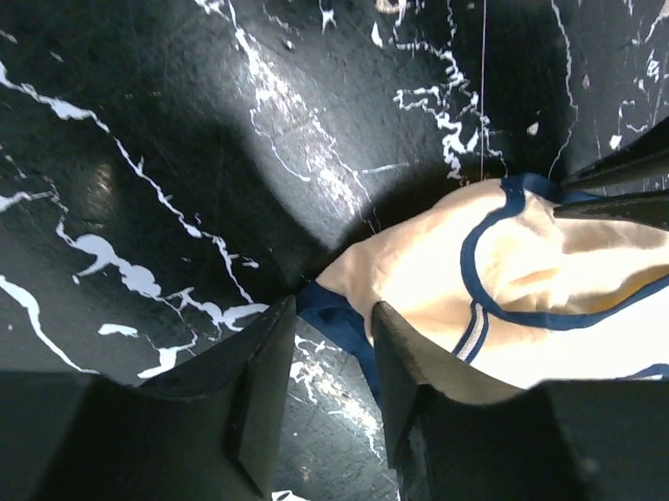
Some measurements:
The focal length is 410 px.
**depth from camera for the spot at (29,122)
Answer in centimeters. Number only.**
10.0

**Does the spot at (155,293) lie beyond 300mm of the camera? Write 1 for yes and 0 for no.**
0

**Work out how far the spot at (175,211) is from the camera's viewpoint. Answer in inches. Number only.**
4.8

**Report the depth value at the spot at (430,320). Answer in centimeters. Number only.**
16.6

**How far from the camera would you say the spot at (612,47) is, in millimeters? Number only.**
153

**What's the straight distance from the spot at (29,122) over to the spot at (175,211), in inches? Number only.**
1.6

